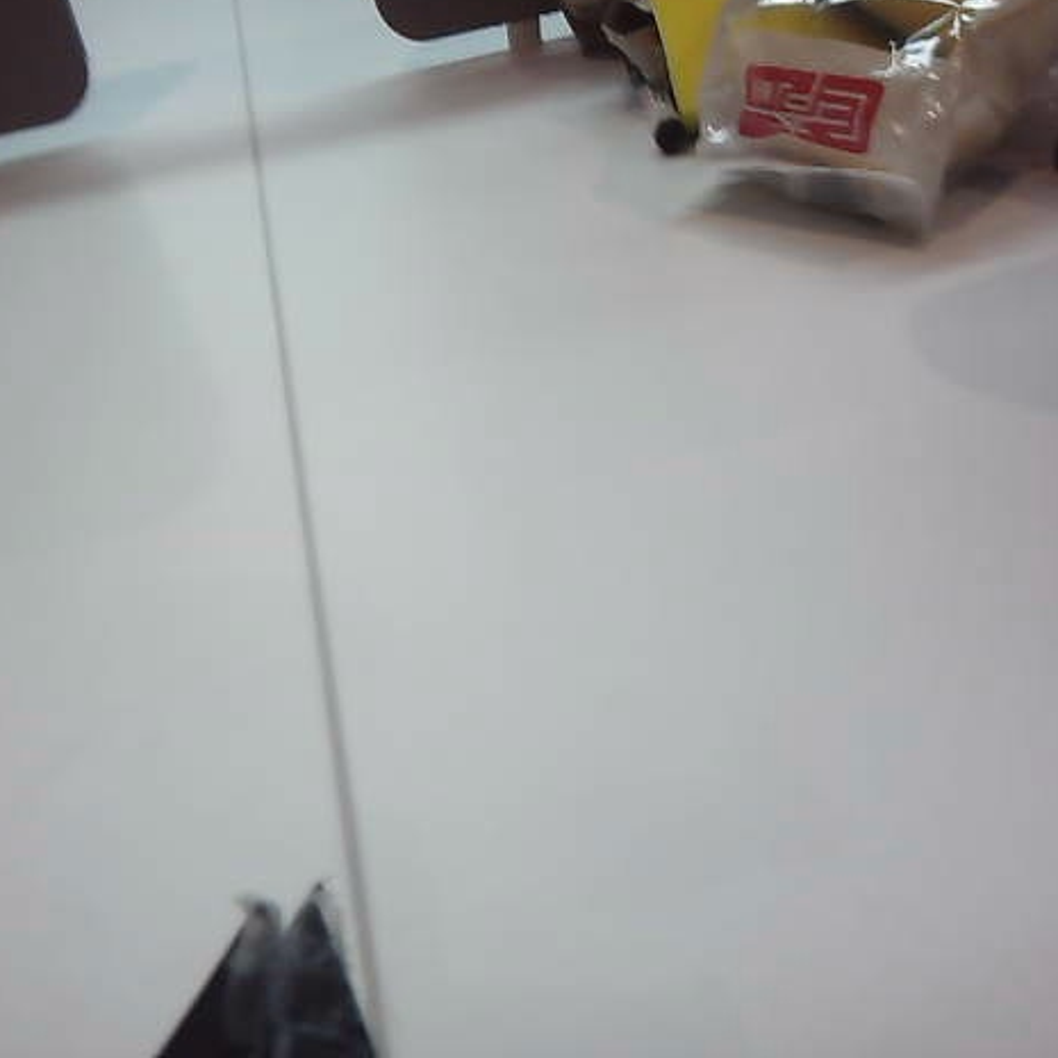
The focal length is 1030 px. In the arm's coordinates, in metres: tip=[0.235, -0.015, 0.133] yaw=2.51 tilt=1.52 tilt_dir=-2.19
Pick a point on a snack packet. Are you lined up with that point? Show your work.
Snack packet: pixel (817, 105)
Spot straight below the gripper: below the picture
Gap right in the picture ≈ 0.166 m
Gap up in the picture ≈ 0.380 m
Picture right, in the arm's axes = (cos(yaw), sin(yaw)) = (cos(2.51), sin(2.51)) = (-0.807, 0.590)
Picture up, in the arm's axes = (-sin(yaw), cos(yaw)) = (-0.590, -0.807)
Move = gap right × picture right + gap up × picture up = 0.166 × (-0.807, 0.590) + 0.380 × (-0.590, -0.807) = (-0.358, -0.209) m
Goal = tip + move = (0.235, -0.015) + (-0.358, -0.209) = (-0.123, -0.224) m
Length of the move = √((-0.358)² + (-0.209)²) = 0.415 m
Lined up (within 0.02 m)? 0.415 ≥ 0.02, so no
